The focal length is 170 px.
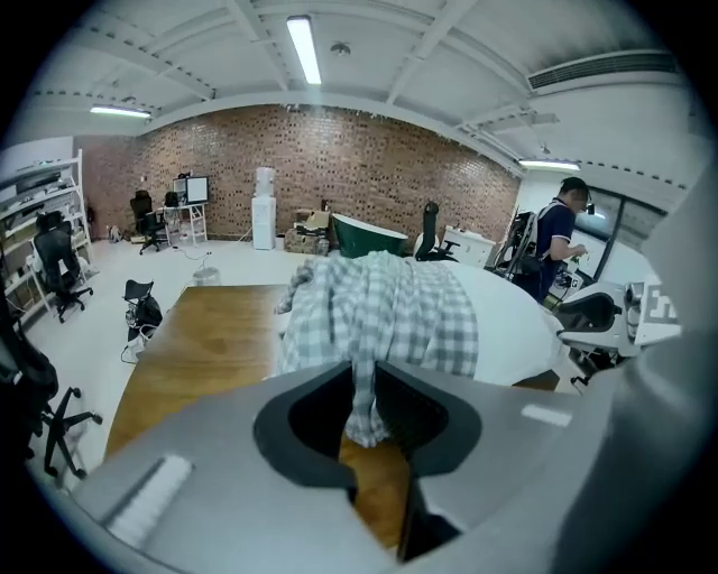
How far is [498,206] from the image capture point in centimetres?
340.9

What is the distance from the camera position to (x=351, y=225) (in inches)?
96.47

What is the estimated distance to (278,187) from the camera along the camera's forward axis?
8.042ft

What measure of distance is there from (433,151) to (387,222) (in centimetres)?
167.4

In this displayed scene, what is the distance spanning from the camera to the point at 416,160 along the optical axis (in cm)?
268.2

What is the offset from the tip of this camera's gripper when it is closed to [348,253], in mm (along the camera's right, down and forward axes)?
(-255, -502, 2630)

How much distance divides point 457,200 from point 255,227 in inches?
151.48

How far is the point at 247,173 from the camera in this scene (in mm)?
2213

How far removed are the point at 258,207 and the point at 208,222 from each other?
4.071ft

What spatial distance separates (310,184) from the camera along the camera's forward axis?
2.543 metres

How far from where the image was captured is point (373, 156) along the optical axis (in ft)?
8.299

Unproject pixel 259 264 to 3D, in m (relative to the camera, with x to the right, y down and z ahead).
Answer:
(-1.389, -0.234, 2.075)

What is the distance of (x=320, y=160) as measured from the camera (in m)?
2.408

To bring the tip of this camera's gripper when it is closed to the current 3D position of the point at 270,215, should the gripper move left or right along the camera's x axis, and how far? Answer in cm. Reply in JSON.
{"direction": "left", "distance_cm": 143.1}

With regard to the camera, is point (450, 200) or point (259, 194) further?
point (450, 200)

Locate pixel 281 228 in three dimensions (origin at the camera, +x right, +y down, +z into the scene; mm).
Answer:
(-1444, -936, 2749)

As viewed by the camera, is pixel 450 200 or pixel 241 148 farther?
pixel 450 200

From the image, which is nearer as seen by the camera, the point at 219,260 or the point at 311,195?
the point at 219,260

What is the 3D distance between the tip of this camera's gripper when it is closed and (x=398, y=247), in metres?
2.794

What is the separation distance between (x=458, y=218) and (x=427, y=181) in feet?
3.604

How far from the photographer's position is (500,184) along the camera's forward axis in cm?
315.7

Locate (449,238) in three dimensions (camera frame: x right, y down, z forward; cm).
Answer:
(180.1, -91.2, 332.2)

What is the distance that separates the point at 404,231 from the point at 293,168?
2.300m

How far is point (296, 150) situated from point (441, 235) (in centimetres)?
321.5
